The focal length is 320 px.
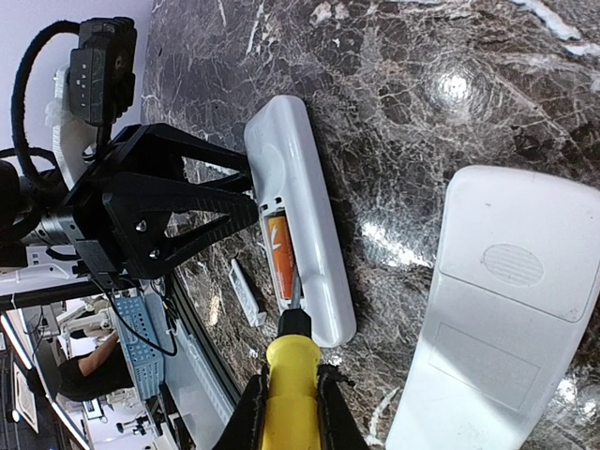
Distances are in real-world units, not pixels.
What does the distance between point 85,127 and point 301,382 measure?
0.17 m

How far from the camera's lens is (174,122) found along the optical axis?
36.0 cm

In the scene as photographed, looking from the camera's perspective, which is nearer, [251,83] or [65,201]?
[65,201]

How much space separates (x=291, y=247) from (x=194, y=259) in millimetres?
220

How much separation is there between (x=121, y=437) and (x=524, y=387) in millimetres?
3856

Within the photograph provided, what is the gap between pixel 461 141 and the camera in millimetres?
99

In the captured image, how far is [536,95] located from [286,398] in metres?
0.12

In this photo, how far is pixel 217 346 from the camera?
337mm

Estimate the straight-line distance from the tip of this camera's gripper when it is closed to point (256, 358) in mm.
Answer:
176

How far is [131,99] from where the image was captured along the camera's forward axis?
0.15 m

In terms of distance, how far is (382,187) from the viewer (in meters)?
0.13

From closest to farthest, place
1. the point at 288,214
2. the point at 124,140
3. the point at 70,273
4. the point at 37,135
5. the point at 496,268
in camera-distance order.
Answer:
the point at 496,268 → the point at 288,214 → the point at 124,140 → the point at 70,273 → the point at 37,135

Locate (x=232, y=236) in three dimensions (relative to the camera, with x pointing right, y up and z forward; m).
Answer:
(-0.048, -0.009, 0.259)

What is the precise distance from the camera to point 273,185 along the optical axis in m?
0.17

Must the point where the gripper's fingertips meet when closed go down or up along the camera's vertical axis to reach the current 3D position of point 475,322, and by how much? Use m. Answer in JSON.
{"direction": "up", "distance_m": 0.022}

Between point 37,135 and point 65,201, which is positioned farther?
point 37,135

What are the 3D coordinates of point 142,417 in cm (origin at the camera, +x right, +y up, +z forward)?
(-160.8, -207.4, 278.4)

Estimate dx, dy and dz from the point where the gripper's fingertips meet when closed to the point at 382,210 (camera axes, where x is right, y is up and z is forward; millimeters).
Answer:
(38, 58, 39)

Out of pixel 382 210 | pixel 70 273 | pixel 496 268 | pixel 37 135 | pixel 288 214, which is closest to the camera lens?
pixel 496 268

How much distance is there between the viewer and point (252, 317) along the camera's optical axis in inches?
9.08

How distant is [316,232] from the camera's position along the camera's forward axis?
0.15 meters

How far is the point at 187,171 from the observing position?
330mm

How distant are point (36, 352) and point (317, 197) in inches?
40.82

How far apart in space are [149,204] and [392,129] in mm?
119

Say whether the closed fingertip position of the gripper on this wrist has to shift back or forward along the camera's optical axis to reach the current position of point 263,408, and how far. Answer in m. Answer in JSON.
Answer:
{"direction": "back", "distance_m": 0.021}

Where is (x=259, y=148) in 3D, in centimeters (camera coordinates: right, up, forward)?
(-1.7, 4.2, 17.2)

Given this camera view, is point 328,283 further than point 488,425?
Yes
